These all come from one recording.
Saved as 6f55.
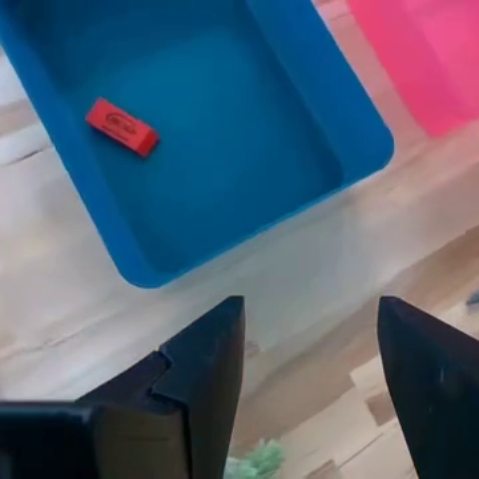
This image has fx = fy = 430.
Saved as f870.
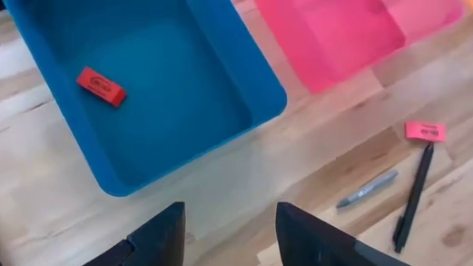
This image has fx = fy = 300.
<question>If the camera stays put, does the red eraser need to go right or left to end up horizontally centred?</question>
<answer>right</answer>
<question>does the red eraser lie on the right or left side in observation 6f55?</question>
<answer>left</answer>
